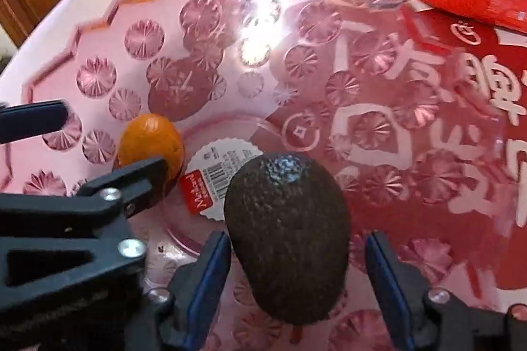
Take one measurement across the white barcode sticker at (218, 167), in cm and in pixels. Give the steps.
True span ≈ 5.5 cm
Edge pixels: (192, 212), (237, 138)
Span in pixels = √((237 - 192)² + (212 - 138)²) = 87 px
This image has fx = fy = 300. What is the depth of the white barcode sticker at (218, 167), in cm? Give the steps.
Distance from the camera = focal length · true span / span in pixels = 300 · 5.5 / 87 = 19.0 cm
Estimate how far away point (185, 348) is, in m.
0.057
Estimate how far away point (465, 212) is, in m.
0.175
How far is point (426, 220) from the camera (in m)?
0.173
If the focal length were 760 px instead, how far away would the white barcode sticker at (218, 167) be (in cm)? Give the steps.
Distance from the camera = focal length · true span / span in pixels = 760 · 5.5 / 87 = 48.0 cm
